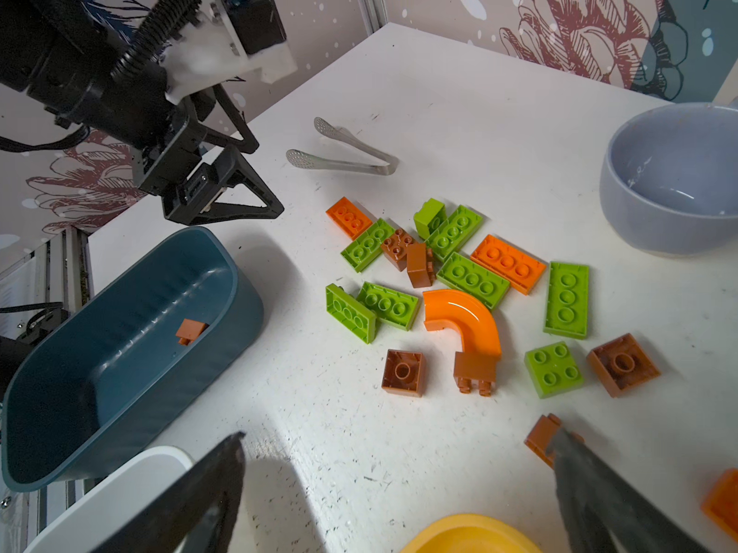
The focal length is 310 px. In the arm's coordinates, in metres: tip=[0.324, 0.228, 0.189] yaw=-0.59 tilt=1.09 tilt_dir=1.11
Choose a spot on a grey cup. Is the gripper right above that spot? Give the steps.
Grey cup: at (704, 167)
Where the gripper would land: (454, 479)
Error right in the image ≈ 0.242 m
Error up in the image ≈ 0.208 m
Image right, in the arm's axes = (cos(yaw), sin(yaw)) = (cos(-0.59), sin(-0.59)) = (0.831, -0.556)
Image up, in the arm's axes = (-sin(yaw), cos(yaw)) = (0.556, 0.831)
Move = error right × image right + error up × image up = 0.242 × (0.831, -0.556) + 0.208 × (0.556, 0.831) = (0.317, 0.038) m
Goal = tip + move = (0.324, 0.228) + (0.317, 0.038) = (0.641, 0.266) m
Length of the move = √(0.317² + 0.038²) = 0.319 m
Lined up (within 0.02 m)? 0.319 ≥ 0.02, so no
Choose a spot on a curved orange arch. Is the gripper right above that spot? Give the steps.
Curved orange arch: at (455, 309)
Where the gripper would land: (454, 479)
Error right in the image ≈ 0.015 m
Error up in the image ≈ 0.125 m
Image right, in the arm's axes = (cos(yaw), sin(yaw)) = (cos(-0.59), sin(-0.59)) = (0.831, -0.556)
Image up, in the arm's axes = (-sin(yaw), cos(yaw)) = (0.556, 0.831)
Move = error right × image right + error up × image up = 0.015 × (0.831, -0.556) + 0.125 × (0.556, 0.831) = (0.082, 0.096) m
Goal = tip + move = (0.324, 0.228) + (0.082, 0.096) = (0.406, 0.324) m
Length of the move = √(0.082² + 0.096²) = 0.126 m
Lined up (within 0.02 m)? 0.126 ≥ 0.02, so no
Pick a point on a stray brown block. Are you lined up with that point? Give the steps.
Stray brown block: at (624, 367)
Where the gripper would land: (454, 479)
Error right in the image ≈ 0.136 m
Error up in the image ≈ 0.063 m
Image right, in the arm's axes = (cos(yaw), sin(yaw)) = (cos(-0.59), sin(-0.59)) = (0.831, -0.556)
Image up, in the arm's axes = (-sin(yaw), cos(yaw)) = (0.556, 0.831)
Move = error right × image right + error up × image up = 0.136 × (0.831, -0.556) + 0.063 × (0.556, 0.831) = (0.148, -0.023) m
Goal = tip + move = (0.324, 0.228) + (0.148, -0.023) = (0.472, 0.205) m
Length of the move = √(0.148² + (-0.023)²) = 0.150 m
Lined up (within 0.02 m)? 0.150 ≥ 0.02, so no
